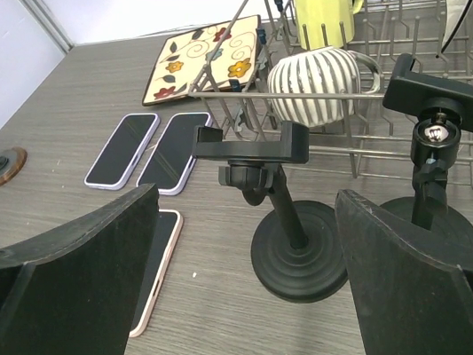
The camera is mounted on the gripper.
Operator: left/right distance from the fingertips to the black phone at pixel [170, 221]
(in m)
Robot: About 0.100 m left, I think.
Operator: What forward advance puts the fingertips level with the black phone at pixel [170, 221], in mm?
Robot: Around 134 mm forward.
